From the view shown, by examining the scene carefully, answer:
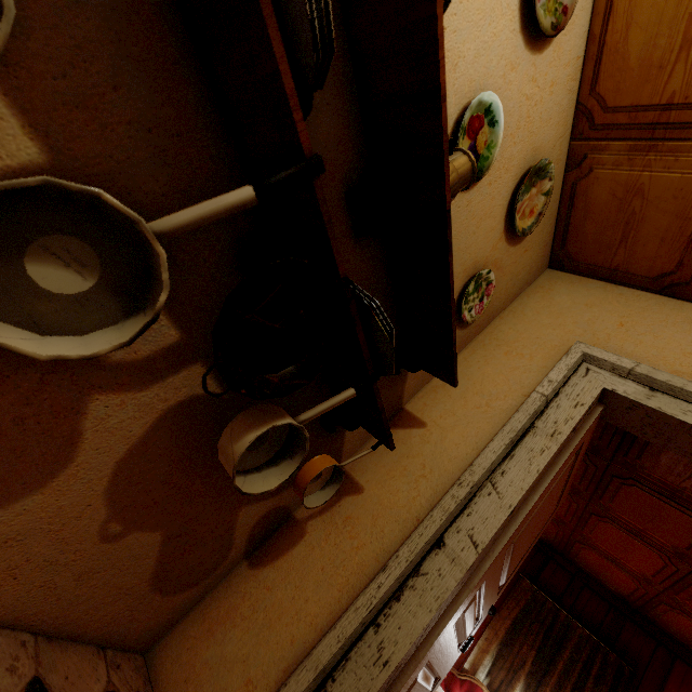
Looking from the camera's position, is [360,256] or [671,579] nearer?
[360,256]

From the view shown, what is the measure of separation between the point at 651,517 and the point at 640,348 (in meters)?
2.28

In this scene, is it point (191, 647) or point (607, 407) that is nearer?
point (191, 647)

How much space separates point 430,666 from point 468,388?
3.97 ft

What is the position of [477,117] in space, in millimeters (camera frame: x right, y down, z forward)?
(489, -852, 1289)

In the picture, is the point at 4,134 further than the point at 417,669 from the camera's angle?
No

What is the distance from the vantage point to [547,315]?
205 centimetres

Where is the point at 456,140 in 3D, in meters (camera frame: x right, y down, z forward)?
(0.41, -0.76, 1.28)

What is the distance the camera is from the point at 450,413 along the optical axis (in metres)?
1.73

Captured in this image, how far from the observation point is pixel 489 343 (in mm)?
2000

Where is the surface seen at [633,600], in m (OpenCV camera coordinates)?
(3.32, 2.94, 4.00)

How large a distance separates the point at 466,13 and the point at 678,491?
11.2 ft

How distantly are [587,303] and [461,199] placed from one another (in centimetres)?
117

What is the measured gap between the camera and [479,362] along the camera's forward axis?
6.28 feet

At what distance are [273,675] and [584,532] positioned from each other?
163 inches

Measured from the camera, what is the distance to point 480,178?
141 centimetres

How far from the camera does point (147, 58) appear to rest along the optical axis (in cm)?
65

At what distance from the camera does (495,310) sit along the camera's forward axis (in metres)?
2.09

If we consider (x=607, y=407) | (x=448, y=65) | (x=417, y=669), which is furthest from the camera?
(x=607, y=407)

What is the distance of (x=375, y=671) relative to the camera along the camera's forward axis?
1.11 m

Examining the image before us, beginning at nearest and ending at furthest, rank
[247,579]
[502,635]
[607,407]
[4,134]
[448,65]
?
[4,134] → [448,65] → [247,579] → [607,407] → [502,635]

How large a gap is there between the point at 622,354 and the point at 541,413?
57cm

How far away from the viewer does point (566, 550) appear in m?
4.48
